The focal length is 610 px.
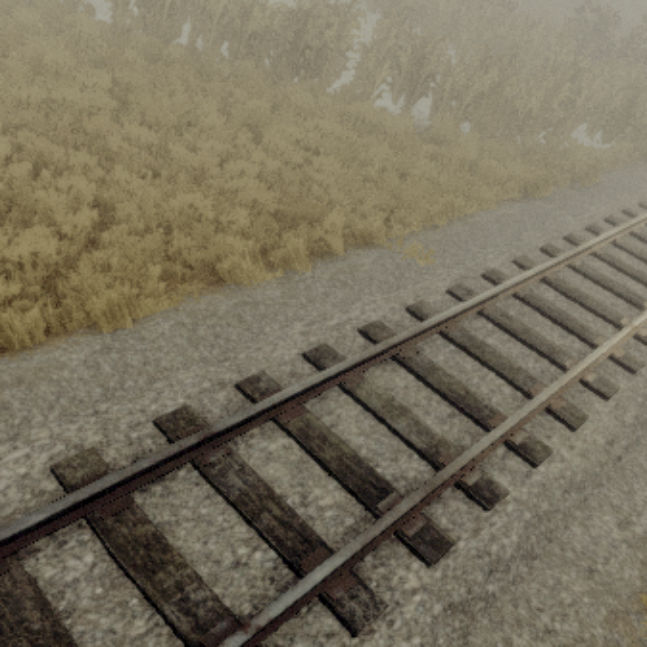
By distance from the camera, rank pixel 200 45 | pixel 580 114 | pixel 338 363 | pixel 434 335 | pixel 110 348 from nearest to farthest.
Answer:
pixel 110 348 < pixel 338 363 < pixel 434 335 < pixel 200 45 < pixel 580 114

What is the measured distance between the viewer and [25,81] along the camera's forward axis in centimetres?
1122

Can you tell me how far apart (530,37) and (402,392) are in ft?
80.4

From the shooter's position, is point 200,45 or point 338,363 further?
point 200,45

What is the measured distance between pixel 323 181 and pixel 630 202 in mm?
7492

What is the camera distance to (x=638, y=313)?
10621 mm

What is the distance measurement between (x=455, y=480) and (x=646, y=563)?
2.11m

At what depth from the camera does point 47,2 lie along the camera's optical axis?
15.0 m

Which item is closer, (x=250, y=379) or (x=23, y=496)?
(x=23, y=496)

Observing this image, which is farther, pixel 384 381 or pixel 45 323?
pixel 384 381

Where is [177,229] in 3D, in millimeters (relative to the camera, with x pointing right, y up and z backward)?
(-2094, 1281, -8728)

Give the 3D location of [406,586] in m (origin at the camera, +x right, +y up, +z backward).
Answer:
(0.66, -2.14, -4.87)

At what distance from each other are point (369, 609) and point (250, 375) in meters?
2.69

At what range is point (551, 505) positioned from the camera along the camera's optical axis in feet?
20.8

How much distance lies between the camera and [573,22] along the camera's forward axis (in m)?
30.4

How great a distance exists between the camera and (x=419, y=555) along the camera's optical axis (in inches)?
202

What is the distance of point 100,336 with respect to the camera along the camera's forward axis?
637cm

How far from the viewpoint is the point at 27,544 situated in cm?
393

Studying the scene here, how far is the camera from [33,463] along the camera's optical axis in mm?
4565

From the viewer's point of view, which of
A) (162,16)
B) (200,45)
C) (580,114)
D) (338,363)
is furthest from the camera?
(580,114)

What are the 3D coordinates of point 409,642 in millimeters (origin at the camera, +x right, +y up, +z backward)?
(650, -2429, -4504)

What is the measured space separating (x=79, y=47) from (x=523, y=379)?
12102mm

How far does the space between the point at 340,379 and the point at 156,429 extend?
7.10ft
